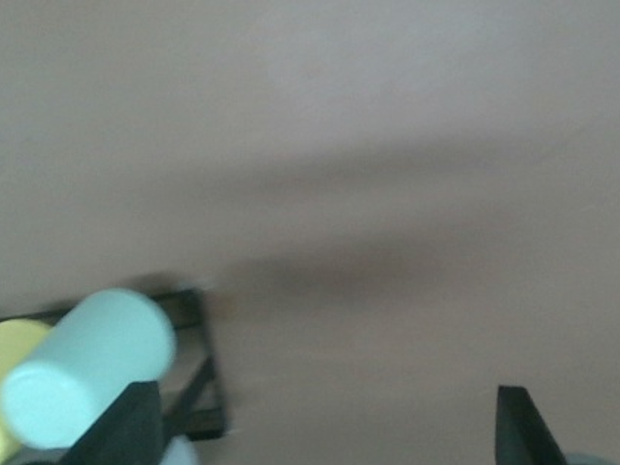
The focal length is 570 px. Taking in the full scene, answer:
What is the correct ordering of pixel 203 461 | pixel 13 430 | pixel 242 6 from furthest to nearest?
pixel 203 461 → pixel 242 6 → pixel 13 430

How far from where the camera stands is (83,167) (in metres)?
0.479

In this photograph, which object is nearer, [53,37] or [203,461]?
[53,37]

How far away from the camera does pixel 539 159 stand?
43.5 cm

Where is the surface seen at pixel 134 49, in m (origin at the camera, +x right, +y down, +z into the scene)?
(-0.136, -0.143, 0.450)

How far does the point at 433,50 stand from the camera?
42.4 cm

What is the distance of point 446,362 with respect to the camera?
0.486 metres

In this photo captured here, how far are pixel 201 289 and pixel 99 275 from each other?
8.6 cm

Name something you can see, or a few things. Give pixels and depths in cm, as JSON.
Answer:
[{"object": "rack", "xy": [199, 381], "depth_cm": 46.5}, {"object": "mint-green cup", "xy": [90, 367], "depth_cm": 34.0}]

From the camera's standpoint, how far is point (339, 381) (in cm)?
50.1

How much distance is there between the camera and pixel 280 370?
0.504 meters

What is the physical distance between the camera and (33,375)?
327 mm

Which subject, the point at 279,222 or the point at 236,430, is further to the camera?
the point at 236,430

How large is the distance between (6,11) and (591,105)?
461mm

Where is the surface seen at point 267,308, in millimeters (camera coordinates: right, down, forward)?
(-35, 63, 491)

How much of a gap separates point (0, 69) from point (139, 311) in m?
0.234

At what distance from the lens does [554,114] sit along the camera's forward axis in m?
0.425

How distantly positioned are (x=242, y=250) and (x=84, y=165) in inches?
5.67
